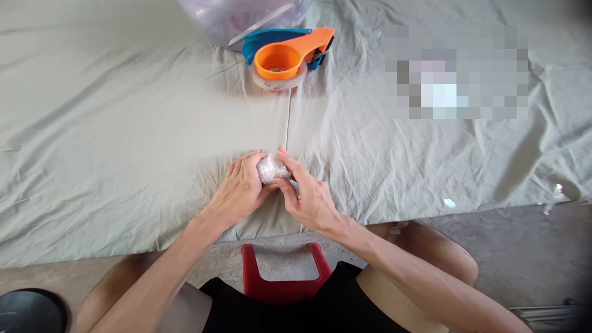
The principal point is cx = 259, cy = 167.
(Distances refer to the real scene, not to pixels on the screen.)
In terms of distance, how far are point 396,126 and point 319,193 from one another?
26.3 cm

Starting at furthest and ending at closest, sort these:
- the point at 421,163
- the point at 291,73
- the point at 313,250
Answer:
the point at 313,250 → the point at 421,163 → the point at 291,73

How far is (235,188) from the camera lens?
0.225 m

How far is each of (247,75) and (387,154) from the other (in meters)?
0.343

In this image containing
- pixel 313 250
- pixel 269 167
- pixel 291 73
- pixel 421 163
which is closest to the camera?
pixel 269 167

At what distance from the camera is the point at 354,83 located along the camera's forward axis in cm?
29.6

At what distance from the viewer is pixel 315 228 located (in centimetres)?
20.2

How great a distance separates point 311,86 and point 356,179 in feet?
0.848

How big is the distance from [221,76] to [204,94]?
0.062 metres

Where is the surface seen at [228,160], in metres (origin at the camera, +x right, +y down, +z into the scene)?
(-0.057, -0.017, 0.272)

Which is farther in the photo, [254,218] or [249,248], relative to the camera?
[249,248]

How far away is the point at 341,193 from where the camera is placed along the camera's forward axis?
0.874ft

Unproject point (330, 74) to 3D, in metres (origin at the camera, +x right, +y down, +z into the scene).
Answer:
(0.145, -0.248, 0.295)

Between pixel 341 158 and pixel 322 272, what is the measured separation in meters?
0.585

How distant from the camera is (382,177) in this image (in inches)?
10.60

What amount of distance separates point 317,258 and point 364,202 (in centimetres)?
53.1

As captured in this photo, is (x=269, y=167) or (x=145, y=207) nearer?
(x=269, y=167)

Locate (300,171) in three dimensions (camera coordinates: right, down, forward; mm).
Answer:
(54, 6, 192)

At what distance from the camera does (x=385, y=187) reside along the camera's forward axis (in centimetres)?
26.7

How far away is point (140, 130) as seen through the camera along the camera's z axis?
281mm

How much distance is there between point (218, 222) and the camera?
206 millimetres

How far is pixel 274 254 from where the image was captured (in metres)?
0.709

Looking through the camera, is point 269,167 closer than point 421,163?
Yes
